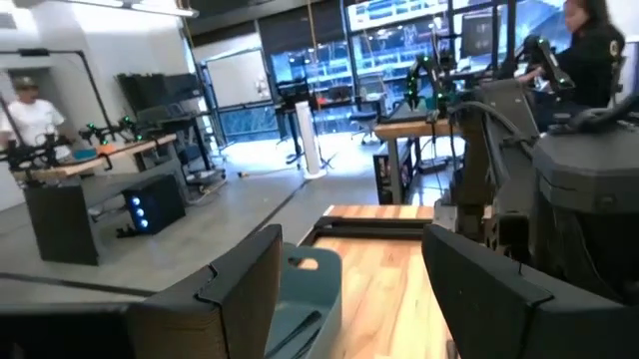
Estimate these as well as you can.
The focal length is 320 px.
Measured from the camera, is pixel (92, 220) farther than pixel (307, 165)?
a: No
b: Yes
a

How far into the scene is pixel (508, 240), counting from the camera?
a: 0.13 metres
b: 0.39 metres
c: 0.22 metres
c

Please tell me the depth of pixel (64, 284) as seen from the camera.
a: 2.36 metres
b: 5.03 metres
a

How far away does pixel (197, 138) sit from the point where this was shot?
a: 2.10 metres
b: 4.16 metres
b

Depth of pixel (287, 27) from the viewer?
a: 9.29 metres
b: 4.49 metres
b

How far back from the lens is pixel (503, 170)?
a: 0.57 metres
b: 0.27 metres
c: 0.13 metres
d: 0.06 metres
b

